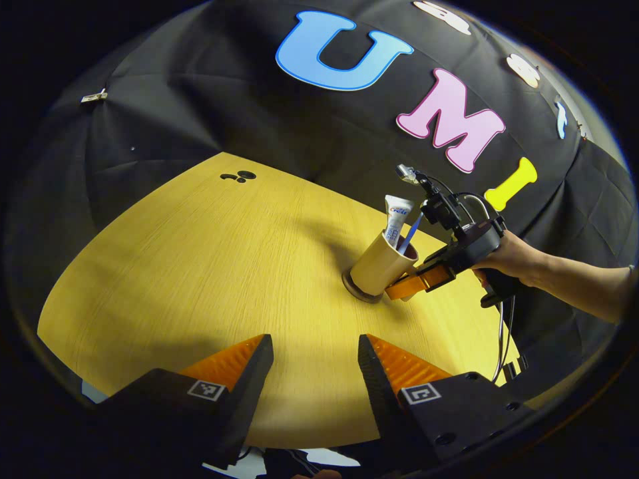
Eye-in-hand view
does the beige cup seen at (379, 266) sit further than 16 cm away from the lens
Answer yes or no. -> Yes.
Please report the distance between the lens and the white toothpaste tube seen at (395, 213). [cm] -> 31.4
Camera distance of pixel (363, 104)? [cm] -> 45.9
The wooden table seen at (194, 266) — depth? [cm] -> 25.1
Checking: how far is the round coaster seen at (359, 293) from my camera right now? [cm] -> 34.4
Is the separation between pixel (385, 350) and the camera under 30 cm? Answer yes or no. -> Yes.
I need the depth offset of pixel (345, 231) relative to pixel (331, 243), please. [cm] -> 6.7
